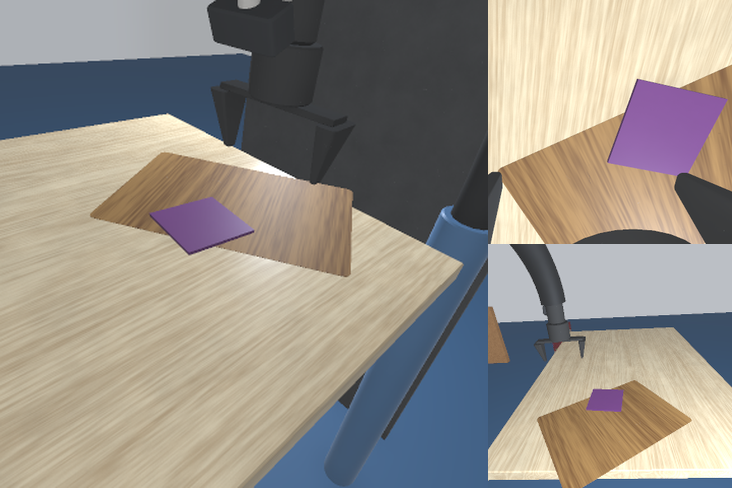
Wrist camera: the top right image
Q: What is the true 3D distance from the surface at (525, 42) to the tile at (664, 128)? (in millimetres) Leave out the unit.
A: 185
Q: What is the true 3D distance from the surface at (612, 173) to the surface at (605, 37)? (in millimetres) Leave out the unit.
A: 164
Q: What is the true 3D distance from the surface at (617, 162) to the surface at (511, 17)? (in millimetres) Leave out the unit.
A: 204
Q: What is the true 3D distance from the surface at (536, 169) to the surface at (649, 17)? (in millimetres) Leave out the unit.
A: 209
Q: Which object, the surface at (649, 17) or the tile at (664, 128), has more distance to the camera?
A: tile at (664, 128)
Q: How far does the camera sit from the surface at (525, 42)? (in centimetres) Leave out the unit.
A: 22.8
